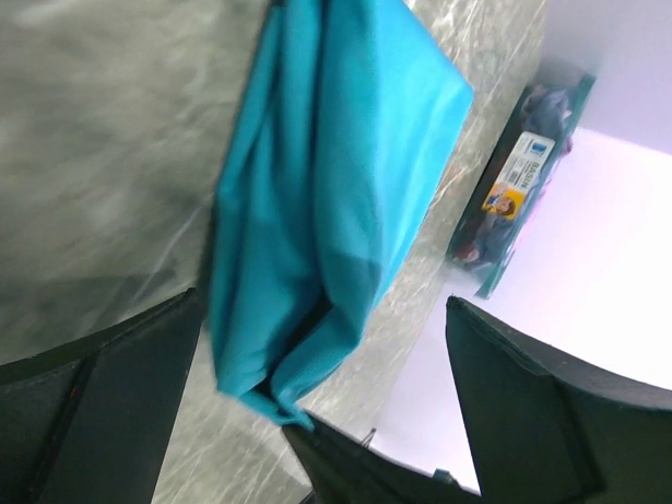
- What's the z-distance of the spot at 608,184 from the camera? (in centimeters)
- roughly 76.8 cm
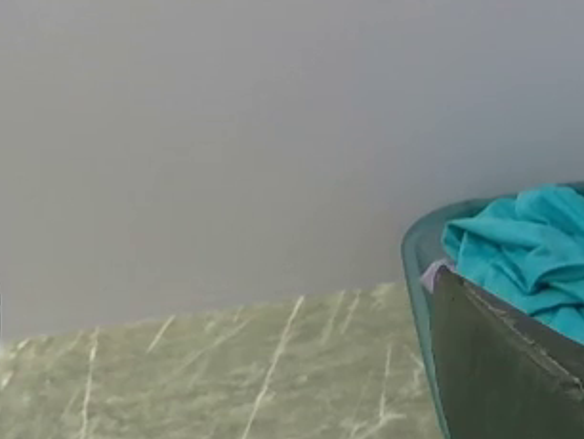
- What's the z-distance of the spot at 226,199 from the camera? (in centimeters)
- roughly 78.1 cm
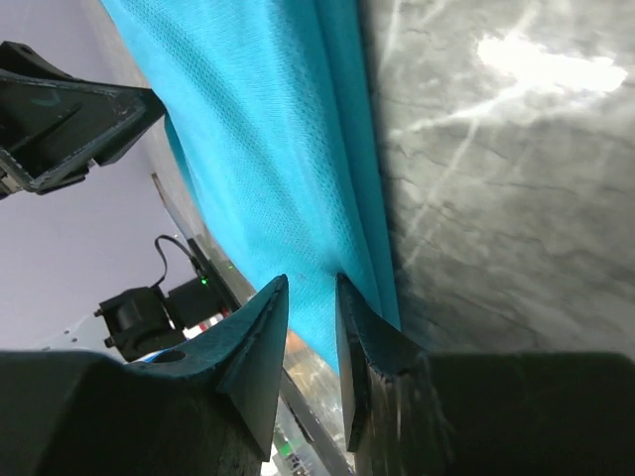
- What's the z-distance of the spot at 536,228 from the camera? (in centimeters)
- roughly 6.9 cm
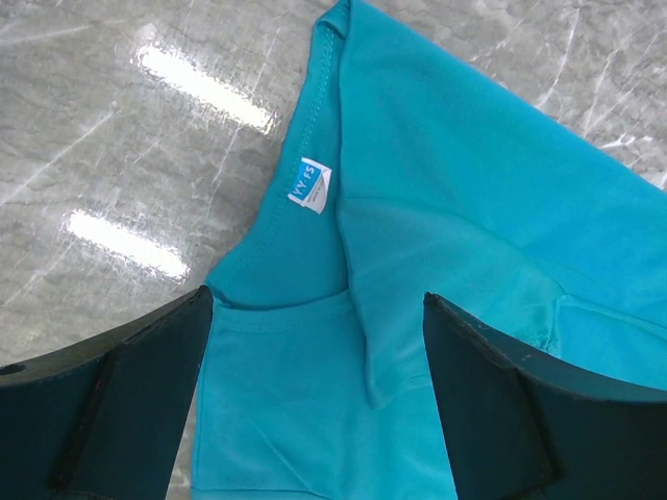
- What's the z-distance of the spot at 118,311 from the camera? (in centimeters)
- roughly 23.0 cm
